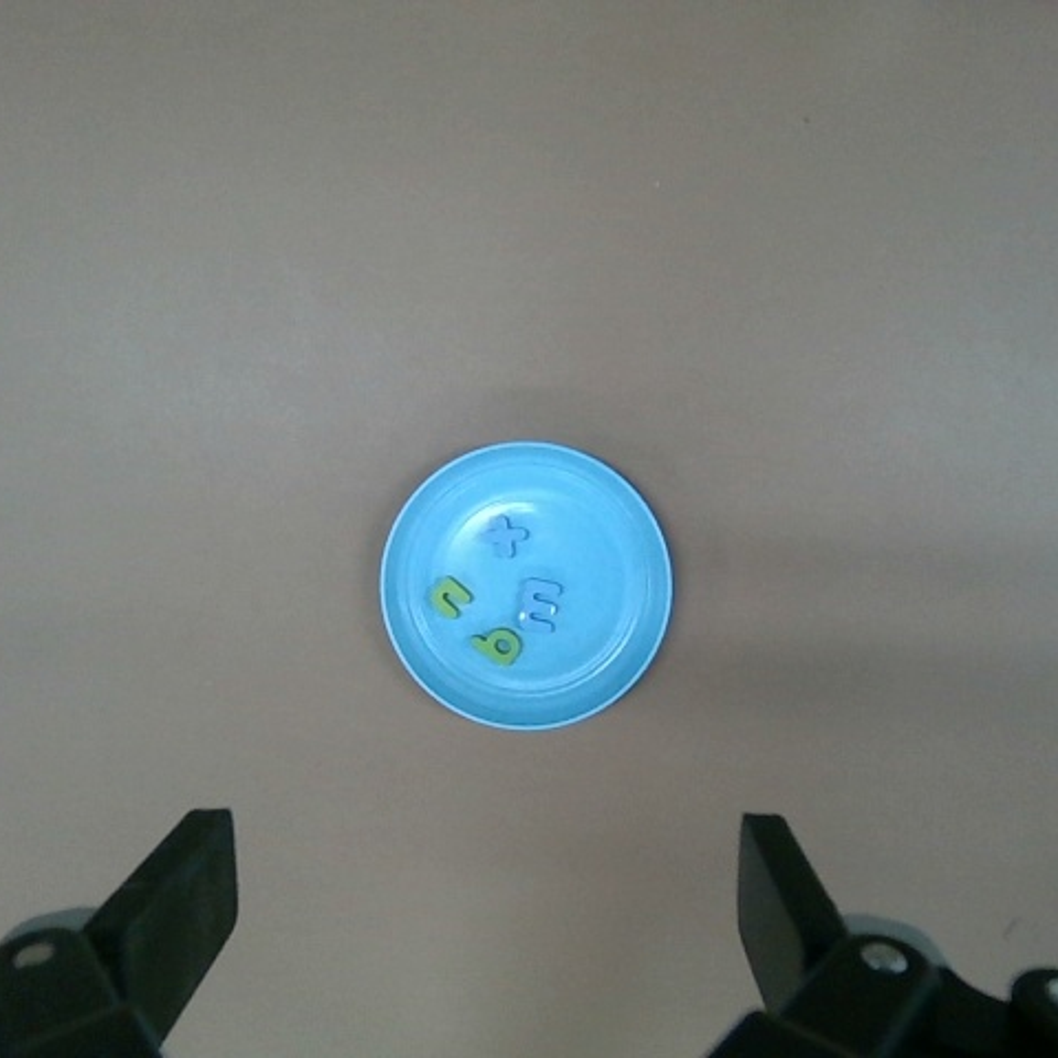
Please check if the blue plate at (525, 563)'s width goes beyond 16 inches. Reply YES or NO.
NO

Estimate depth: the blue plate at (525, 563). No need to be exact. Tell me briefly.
Measured from the camera, the blue plate at (525, 563) is 60 centimeters away.

